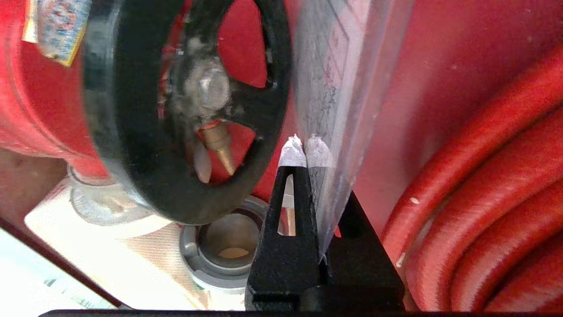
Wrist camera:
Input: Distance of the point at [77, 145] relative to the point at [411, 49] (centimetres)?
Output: About 17.6 cm.
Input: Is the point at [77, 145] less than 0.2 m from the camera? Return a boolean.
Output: true
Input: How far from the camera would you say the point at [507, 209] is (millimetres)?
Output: Depth: 123 mm.
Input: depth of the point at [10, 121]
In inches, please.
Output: The depth is 4.8 in.
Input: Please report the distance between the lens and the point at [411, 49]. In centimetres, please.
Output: Somewhere near 15.3 cm.
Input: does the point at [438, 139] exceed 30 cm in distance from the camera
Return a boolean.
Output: false
